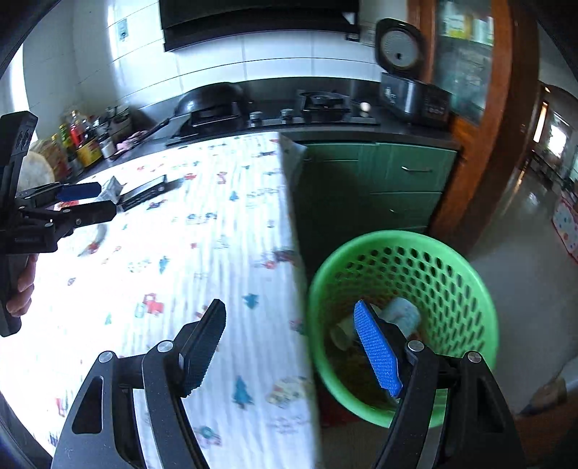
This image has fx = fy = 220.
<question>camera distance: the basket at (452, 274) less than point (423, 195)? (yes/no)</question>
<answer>yes</answer>
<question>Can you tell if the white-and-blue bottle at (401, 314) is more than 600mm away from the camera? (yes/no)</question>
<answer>no</answer>
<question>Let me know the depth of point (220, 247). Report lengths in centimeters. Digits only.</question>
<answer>27.9</answer>
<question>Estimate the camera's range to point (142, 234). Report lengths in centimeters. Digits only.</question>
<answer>30.4</answer>
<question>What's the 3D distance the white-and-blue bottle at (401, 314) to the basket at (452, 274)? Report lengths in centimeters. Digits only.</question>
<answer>10.5</answer>
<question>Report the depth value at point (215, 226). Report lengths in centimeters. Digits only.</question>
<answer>30.5</answer>
